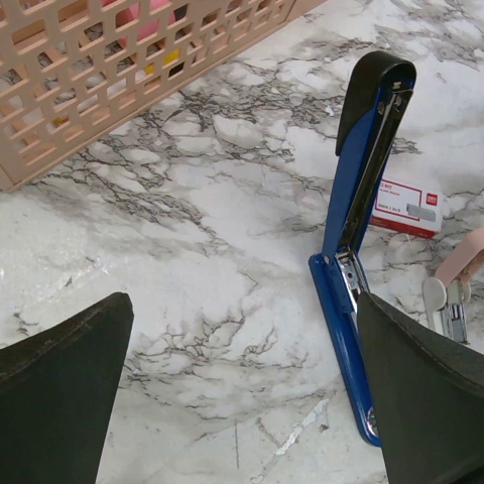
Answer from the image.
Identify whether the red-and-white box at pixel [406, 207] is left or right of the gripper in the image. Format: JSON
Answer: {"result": "right"}
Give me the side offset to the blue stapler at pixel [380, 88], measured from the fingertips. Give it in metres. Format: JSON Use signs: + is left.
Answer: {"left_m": -0.067}
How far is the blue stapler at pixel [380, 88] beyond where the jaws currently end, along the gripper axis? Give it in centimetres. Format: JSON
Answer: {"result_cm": 12.0}
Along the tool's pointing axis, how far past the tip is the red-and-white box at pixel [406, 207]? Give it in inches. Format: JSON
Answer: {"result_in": 6.7}
